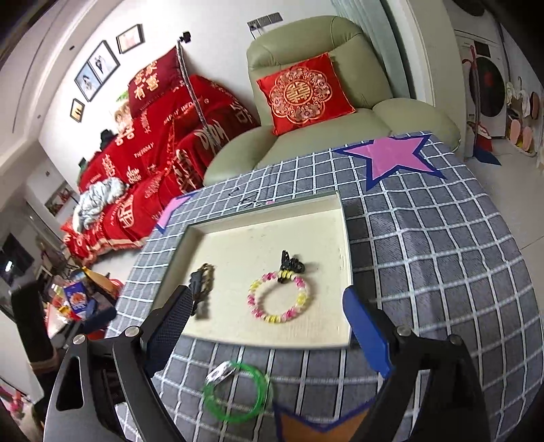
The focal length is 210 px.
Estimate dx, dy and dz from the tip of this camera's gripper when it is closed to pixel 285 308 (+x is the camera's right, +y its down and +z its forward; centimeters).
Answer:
(2.2, 5.4, 10.8)

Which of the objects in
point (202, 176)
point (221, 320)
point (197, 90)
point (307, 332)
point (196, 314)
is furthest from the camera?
point (197, 90)

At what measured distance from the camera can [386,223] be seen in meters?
0.253

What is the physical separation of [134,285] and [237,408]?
0.371 m

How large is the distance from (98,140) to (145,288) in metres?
2.566

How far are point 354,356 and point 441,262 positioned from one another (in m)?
0.149

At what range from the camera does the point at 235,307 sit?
10.47 inches

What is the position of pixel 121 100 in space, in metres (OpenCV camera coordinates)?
(-1.413, -1.292, 1.365)

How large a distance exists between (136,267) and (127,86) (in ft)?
6.494

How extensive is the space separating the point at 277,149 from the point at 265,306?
0.713 m

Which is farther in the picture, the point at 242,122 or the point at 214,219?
the point at 242,122

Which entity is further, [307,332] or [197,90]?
[197,90]

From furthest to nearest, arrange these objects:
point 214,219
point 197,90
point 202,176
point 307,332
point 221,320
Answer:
point 197,90 → point 202,176 → point 214,219 → point 221,320 → point 307,332

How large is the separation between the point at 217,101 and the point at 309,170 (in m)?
1.258

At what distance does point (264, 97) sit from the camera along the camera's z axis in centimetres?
100.2

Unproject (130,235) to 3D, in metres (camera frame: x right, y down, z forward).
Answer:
(-1.089, 0.023, 1.423)

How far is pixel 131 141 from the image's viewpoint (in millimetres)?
1541

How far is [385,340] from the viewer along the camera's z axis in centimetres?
6.4

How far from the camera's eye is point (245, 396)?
17.9cm

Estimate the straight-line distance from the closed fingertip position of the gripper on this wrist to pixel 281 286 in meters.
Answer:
0.136

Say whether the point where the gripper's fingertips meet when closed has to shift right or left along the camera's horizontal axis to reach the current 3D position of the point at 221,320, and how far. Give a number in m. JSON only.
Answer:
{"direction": "left", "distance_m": 0.061}

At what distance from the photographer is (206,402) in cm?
18.4

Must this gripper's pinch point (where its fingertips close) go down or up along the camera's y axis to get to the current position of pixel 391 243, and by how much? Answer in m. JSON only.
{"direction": "up", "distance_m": 0.022}

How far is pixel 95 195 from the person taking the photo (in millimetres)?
1599

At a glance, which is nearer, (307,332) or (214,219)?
(307,332)

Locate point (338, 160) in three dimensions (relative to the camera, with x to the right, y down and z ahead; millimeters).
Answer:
(148, -146, 393)

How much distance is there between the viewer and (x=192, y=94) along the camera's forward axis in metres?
0.762
